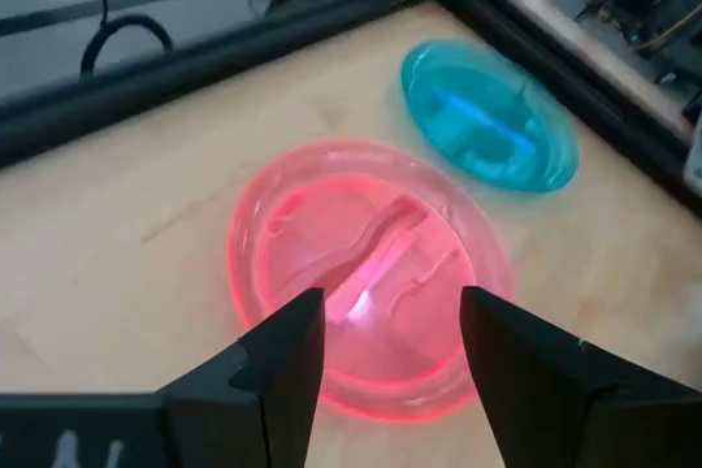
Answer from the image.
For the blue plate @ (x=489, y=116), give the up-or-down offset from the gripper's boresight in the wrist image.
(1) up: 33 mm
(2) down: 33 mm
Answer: 1
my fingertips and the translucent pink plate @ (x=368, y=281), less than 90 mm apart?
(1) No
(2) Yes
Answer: 1
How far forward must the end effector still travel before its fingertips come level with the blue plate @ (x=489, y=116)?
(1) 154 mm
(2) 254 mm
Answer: 2
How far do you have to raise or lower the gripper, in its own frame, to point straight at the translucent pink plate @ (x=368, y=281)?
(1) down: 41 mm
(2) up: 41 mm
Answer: 1
